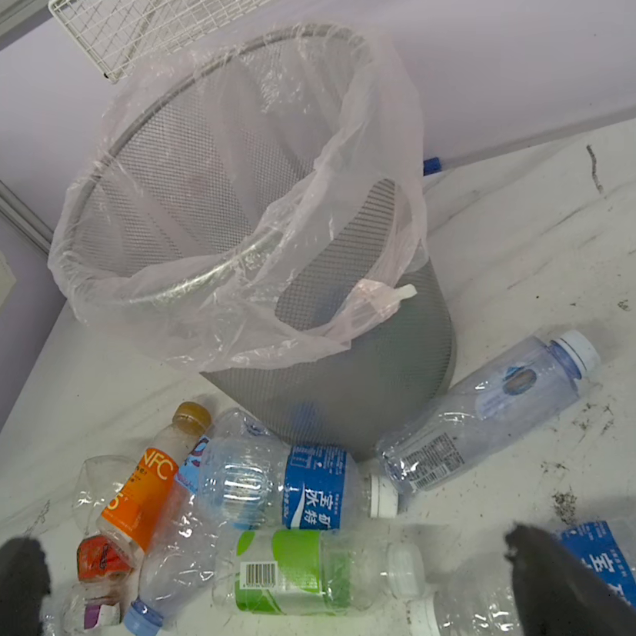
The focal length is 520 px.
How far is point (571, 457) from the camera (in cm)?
39.3
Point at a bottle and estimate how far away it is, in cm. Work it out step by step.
Position in the image: (522, 387)
Opposite edges: (388, 474), (591, 344)
Size in pixels = √((591 − 388)² + (474 − 344)²) = 241 px
Real size ≈ 18.2 cm
Depth = focal length × real size / size in pixels = 520 × 18.2 / 241 = 39.3 cm
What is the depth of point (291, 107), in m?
0.455
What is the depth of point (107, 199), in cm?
44.6
